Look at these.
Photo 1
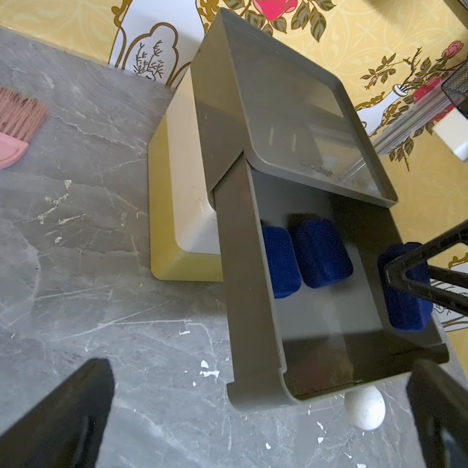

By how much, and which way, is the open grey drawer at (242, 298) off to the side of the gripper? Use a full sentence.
With respect to the gripper tips, the lateral displacement of the open grey drawer at (242, 298) is 0.4 inches to the left.

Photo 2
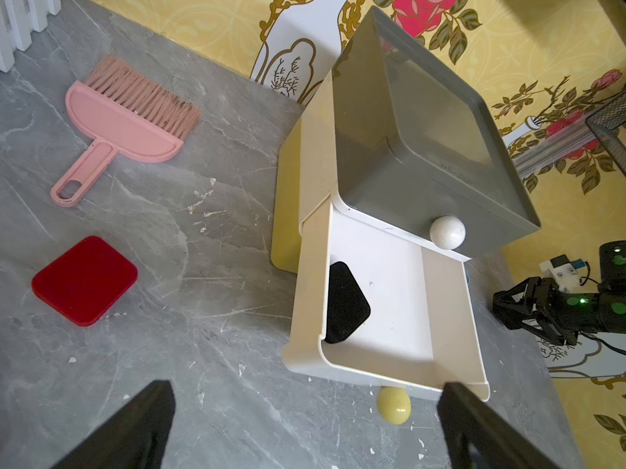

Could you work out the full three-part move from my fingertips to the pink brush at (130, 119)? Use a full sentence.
In the tool frame, the pink brush at (130, 119) is offset from the fingertips by 7.9 inches to the left, 2.2 inches up and 11.6 inches forward.

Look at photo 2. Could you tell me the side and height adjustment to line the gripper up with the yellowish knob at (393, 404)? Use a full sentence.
The alignment correction needed for the yellowish knob at (393, 404) in the gripper's frame is 3.1 inches to the right and 5.5 inches down.

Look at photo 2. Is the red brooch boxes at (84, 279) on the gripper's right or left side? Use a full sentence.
To bring the tool in line with the red brooch boxes at (84, 279), nudge it left.

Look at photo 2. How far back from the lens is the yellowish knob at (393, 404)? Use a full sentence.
The distance between the lens and the yellowish knob at (393, 404) is 9.5 inches.

